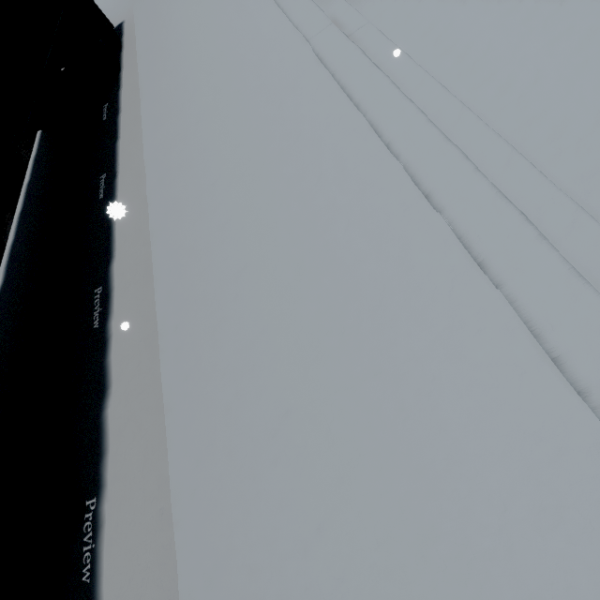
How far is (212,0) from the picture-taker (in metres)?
5.18

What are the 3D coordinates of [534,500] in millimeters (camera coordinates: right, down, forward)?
(1078, 919, 1377)

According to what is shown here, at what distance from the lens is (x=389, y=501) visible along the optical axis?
1.58m

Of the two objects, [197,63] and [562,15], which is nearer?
[562,15]

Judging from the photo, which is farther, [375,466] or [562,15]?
[562,15]

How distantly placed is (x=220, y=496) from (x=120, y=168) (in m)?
5.51

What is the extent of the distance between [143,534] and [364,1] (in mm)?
6344

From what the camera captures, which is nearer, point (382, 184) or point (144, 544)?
point (382, 184)

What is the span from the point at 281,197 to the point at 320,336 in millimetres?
1388

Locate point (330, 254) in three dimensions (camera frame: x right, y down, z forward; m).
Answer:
(0.23, -0.35, 2.30)

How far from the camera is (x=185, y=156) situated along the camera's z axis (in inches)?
143

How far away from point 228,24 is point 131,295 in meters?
4.33

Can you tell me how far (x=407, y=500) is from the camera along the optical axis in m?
1.56

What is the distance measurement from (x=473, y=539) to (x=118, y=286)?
4.35 m

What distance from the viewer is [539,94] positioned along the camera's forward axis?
7.89 ft

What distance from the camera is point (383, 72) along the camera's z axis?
110 inches

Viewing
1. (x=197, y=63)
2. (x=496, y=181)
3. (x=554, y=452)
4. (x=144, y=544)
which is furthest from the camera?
(x=197, y=63)

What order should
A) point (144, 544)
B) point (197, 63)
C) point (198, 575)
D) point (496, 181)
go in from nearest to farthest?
point (198, 575) → point (496, 181) → point (144, 544) → point (197, 63)

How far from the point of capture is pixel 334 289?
2176 mm

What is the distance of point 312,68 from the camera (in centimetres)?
327

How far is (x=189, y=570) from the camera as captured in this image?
1.86 meters

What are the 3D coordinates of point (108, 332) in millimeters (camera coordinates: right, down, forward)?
(-2390, 403, 3740)

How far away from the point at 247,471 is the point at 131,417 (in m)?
1.81
